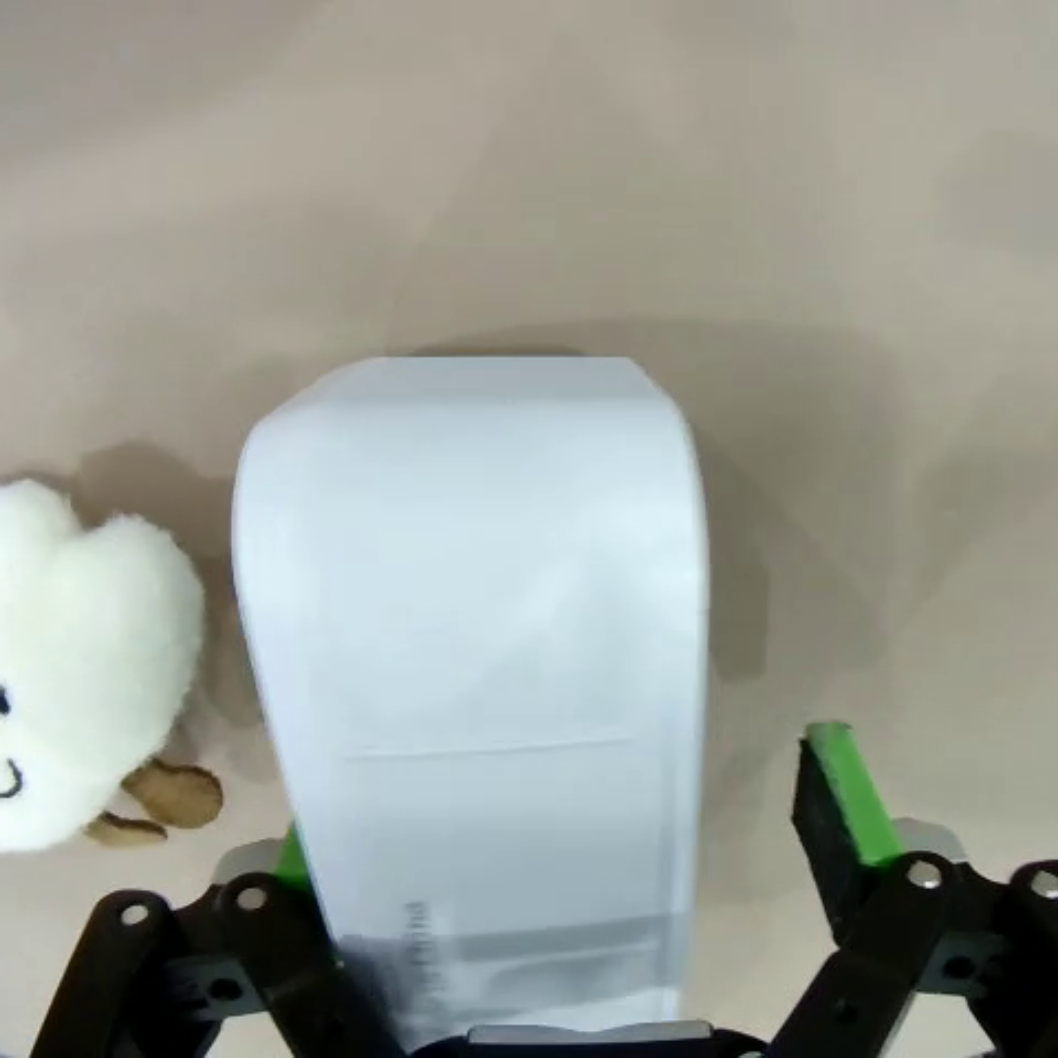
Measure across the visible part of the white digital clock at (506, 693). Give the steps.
Real size ~ 4.7 cm
Opposite edges: (265, 711), (705, 679)
Size in the image = sqrt((705 - 265)**2 + (711 - 679)**2) = 441 px
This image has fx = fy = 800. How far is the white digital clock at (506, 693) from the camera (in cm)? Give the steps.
Depth = focal length * real size / size in the image = 800 * 4.7 / 441 = 8.5 cm
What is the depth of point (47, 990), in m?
0.196
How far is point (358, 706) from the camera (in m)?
0.079
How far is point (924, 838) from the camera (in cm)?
10.7
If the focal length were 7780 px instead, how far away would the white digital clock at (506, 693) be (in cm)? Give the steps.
Depth = focal length * real size / size in the image = 7780 * 4.7 / 441 = 82.9 cm
